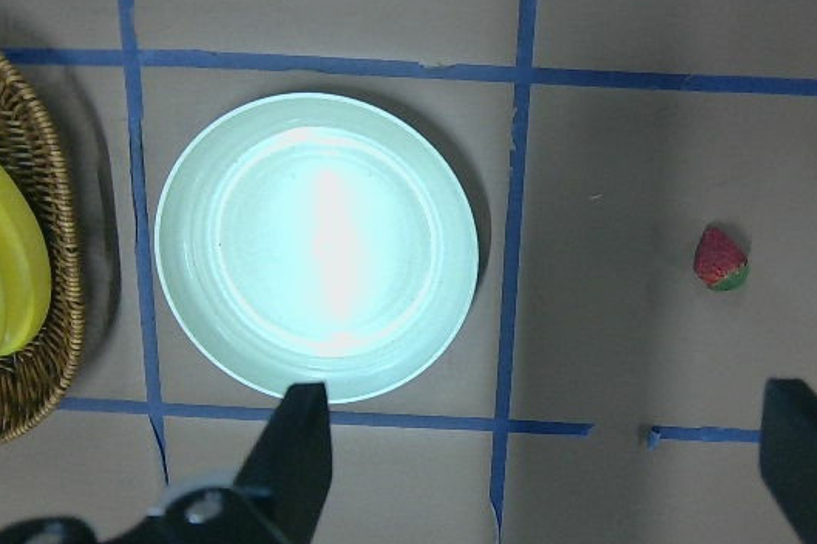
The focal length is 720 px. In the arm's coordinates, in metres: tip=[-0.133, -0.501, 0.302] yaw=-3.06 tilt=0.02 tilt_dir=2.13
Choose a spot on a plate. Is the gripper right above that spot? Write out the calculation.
Plate: at (317, 232)
Going straight down, the gripper lands at: (518, 182)
Gap right in the image ≈ -0.128 m
Gap up in the image ≈ -0.029 m
Image right, in the arm's axes = (cos(yaw), sin(yaw)) = (cos(-3.06), sin(-3.06)) = (-0.997, -0.082)
Image up, in the arm's axes = (-sin(yaw), cos(yaw)) = (0.082, -0.997)
Move = gap right × image right + gap up × image up = -0.128 × (-0.997, -0.082) + (-0.029) × (0.082, -0.997) = (0.125, 0.039) m
Goal = tip + move = (-0.133, -0.501) + (0.125, 0.039) = (-0.008, -0.462) m
Distance to move = √(0.125² + 0.039²) = 0.131 m
Lined up (within 0.02 m)? 0.131 ≥ 0.02, so no
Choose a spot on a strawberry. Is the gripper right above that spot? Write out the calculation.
Strawberry: at (718, 260)
Going straight down, the gripper lands at: (518, 182)
Gap right in the image ≈ 0.121 m
Gap up in the image ≈ -0.047 m
Image right, in the arm's axes = (cos(yaw), sin(yaw)) = (cos(-3.06), sin(-3.06)) = (-0.997, -0.082)
Image up, in the arm's axes = (-sin(yaw), cos(yaw)) = (0.082, -0.997)
Move = gap right × image right + gap up × image up = 0.121 × (-0.997, -0.082) + (-0.047) × (0.082, -0.997) = (-0.124, 0.037) m
Goal = tip + move = (-0.133, -0.501) + (-0.124, 0.037) = (-0.257, -0.464) m
Distance to move = √((-0.124)² + 0.037²) = 0.129 m
Lined up (within 0.02 m)? 0.129 ≥ 0.02, so no
